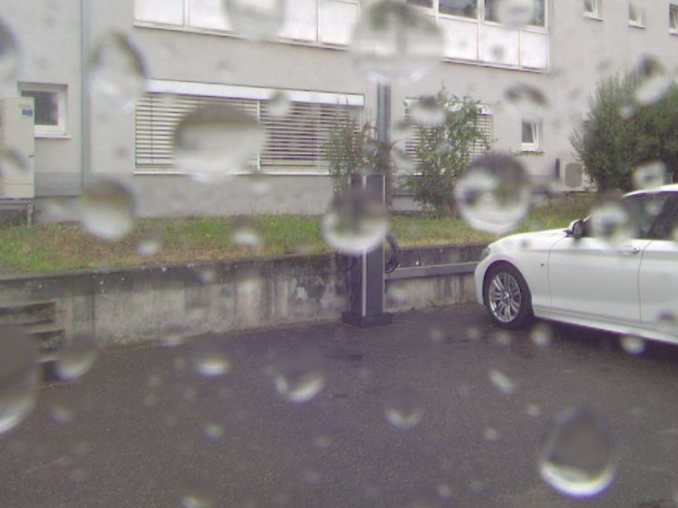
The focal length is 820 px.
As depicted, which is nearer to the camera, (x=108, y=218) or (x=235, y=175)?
(x=108, y=218)

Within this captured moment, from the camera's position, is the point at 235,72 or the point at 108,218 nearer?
the point at 108,218

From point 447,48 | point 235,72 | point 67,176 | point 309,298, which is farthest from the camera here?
point 447,48

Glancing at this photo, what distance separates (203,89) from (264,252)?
5.72 meters

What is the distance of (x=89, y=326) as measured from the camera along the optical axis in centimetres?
722

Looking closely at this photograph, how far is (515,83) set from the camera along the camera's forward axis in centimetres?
1720

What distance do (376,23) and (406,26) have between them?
29.4 inches

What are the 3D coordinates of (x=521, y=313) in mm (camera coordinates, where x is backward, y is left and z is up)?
(-7778, -1747, -553)

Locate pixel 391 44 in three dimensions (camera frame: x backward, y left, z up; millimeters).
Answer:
(-15219, -1003, 3800)

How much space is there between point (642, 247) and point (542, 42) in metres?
12.3

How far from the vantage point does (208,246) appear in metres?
9.08

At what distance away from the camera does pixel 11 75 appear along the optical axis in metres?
11.9

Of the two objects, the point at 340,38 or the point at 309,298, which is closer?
the point at 309,298

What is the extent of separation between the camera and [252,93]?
13.9m

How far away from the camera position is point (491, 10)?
2019 centimetres

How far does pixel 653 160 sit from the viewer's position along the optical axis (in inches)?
529

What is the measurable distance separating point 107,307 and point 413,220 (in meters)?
6.59

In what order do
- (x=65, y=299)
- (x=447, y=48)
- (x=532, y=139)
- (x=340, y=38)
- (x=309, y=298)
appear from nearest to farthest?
(x=65, y=299)
(x=309, y=298)
(x=340, y=38)
(x=447, y=48)
(x=532, y=139)

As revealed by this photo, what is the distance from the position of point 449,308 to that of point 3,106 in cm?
652

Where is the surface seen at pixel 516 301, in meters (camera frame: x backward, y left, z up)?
(-7.86, -1.72, -0.44)

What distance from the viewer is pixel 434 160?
13.5 m

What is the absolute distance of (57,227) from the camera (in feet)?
35.4

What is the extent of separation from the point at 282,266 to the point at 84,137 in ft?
18.5
